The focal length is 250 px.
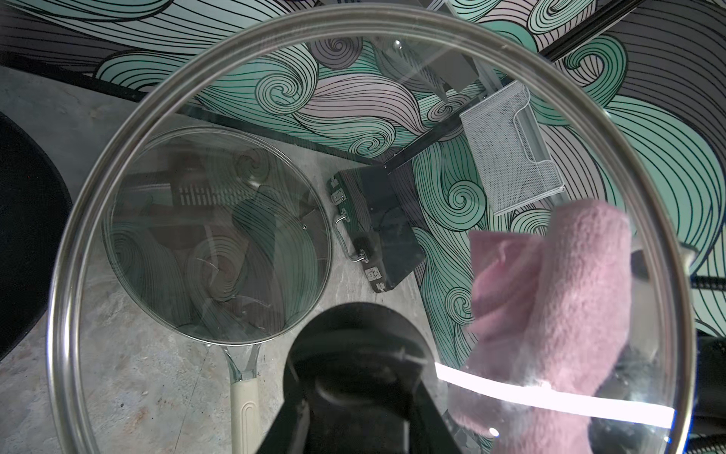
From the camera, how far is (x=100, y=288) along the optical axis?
315 millimetres

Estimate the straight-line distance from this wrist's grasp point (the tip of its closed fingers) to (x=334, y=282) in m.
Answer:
0.483

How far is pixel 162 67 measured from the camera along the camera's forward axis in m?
0.418

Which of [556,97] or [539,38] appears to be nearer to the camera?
[556,97]

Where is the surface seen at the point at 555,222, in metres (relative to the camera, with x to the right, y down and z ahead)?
(0.109, -0.005, 0.140)

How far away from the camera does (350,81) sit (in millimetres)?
560

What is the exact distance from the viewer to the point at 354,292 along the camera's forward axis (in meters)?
0.600

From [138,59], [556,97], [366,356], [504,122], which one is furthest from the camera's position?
[504,122]

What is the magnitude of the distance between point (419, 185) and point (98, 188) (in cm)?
82.9

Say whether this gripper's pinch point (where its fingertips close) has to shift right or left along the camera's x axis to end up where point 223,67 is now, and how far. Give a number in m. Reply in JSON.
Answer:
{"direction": "left", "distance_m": 0.068}

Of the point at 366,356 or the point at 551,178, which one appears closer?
the point at 366,356

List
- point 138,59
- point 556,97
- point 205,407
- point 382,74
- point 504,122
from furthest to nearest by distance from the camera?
point 504,122 > point 382,74 > point 138,59 > point 205,407 > point 556,97

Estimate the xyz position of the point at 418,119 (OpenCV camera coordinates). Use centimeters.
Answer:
(17.9, -31.3, 75.6)

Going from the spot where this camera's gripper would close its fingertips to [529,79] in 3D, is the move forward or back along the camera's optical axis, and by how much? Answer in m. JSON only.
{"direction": "forward", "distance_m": 0.028}

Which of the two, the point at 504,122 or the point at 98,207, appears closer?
the point at 98,207

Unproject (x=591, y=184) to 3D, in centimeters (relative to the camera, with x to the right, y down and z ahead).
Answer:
(53.0, -10.2, 57.5)

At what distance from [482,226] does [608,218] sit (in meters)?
0.659

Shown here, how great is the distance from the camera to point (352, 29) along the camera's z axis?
0.127 metres

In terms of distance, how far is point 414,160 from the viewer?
2.886 feet

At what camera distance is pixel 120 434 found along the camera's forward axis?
0.288m

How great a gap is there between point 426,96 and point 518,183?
1.032ft

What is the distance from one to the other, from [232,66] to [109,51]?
0.427 meters

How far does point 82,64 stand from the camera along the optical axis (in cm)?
37.7

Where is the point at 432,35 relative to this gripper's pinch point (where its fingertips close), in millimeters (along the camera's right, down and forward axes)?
(37, -142, 31)

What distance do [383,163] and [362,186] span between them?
1.002 feet

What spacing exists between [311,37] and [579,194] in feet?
2.326

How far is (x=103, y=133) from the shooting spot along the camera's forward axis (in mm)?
367
